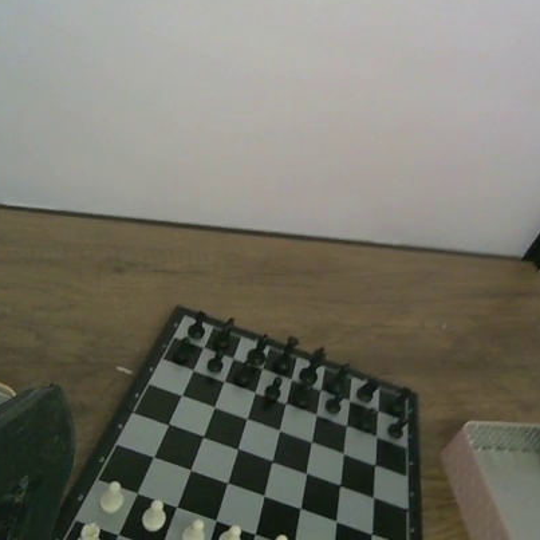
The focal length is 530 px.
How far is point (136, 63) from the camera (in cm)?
59.5
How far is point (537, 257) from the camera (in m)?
1.012
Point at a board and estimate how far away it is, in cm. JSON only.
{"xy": [197, 442], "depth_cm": 44.3}
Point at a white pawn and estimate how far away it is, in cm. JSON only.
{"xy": [111, 500], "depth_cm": 37.9}
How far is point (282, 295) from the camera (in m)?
0.661
